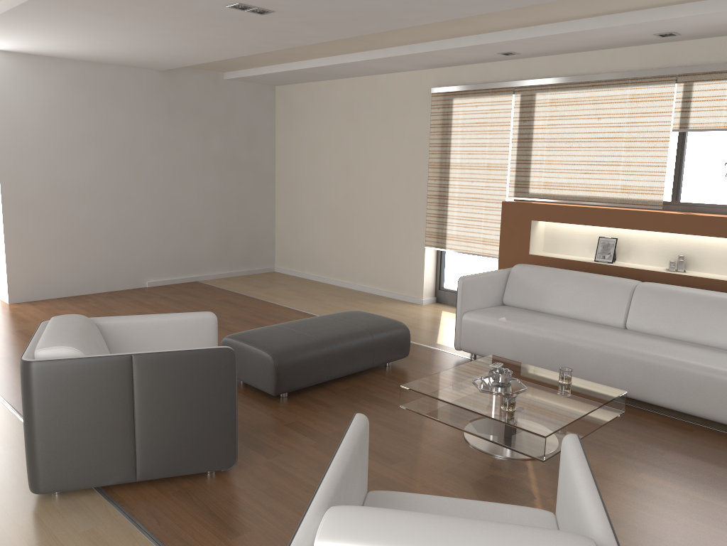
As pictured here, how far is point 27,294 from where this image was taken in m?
6.60

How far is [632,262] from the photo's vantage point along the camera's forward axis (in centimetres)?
543

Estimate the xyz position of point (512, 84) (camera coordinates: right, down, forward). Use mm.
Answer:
(1391, -1748, 5862)

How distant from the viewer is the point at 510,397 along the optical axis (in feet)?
10.7

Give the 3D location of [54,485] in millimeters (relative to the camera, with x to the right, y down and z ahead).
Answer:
(-1361, 936, 2772)

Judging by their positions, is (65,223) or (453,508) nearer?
(453,508)

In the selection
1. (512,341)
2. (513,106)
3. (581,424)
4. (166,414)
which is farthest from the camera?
(513,106)

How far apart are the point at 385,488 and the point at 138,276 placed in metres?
5.33

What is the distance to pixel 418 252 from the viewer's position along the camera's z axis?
6943 mm

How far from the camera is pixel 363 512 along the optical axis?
1492 millimetres

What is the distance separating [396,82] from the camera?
692 cm

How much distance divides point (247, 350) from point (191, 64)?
388 cm

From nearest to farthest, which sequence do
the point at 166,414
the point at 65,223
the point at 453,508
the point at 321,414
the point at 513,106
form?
the point at 453,508
the point at 166,414
the point at 321,414
the point at 513,106
the point at 65,223

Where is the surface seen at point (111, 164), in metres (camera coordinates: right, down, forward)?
(-2.82, -1.21, 7.03)

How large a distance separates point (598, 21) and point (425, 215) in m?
2.80

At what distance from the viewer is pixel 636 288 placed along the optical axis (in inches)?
183

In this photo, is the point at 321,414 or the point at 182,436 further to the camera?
the point at 321,414

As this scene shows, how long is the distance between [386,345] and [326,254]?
11.7 ft

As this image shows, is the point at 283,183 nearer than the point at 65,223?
No

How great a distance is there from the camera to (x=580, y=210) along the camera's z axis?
545cm

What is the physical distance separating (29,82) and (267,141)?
9.73 feet

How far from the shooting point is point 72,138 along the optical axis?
22.0 feet

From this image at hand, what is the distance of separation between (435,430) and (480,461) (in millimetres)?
427
